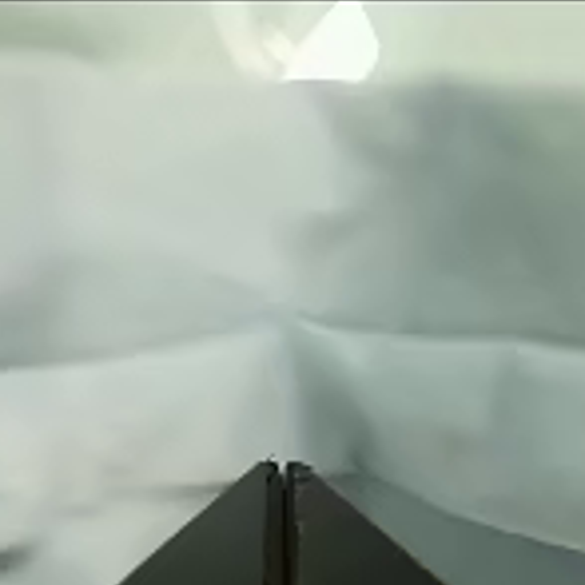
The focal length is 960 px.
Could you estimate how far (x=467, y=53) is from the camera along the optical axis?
303 mm

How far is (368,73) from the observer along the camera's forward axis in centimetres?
27.5

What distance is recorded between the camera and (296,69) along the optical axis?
25.8 cm

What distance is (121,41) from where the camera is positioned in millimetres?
221

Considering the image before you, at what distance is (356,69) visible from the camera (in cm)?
27.2

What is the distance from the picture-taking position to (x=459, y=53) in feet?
0.985

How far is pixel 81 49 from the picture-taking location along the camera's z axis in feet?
0.707

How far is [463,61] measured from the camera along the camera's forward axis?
302 mm
